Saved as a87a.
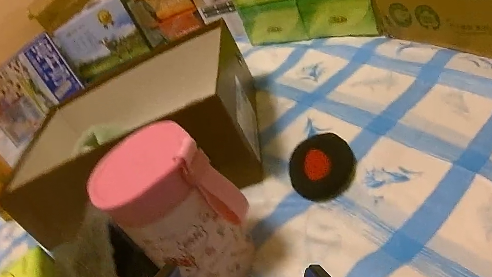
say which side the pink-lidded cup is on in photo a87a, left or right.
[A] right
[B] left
B
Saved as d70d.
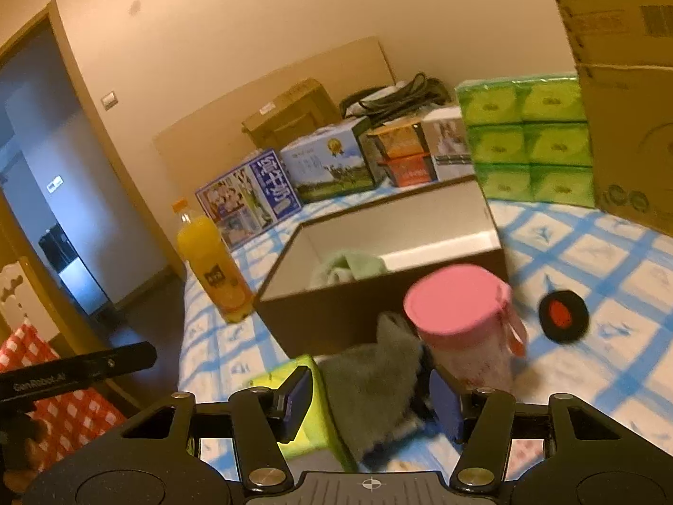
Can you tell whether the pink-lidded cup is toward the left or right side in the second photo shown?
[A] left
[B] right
B
